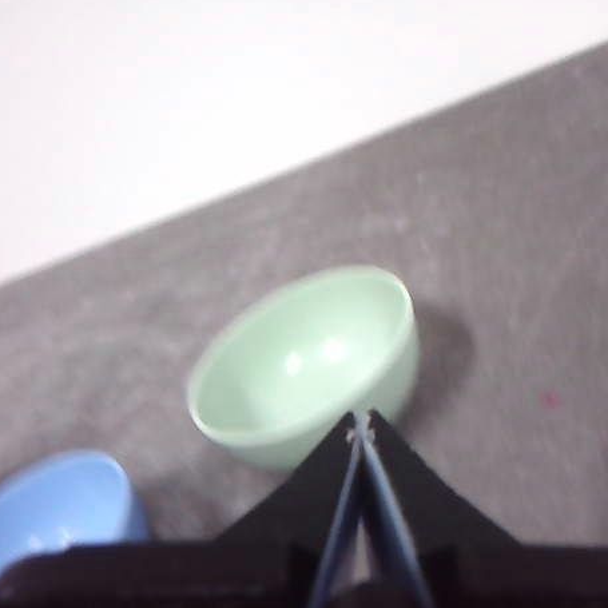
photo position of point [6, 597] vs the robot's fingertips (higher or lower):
lower
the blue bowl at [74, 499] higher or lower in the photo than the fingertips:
lower
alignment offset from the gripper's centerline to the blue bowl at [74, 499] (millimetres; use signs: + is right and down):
(-165, 154)
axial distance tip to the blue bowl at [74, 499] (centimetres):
17
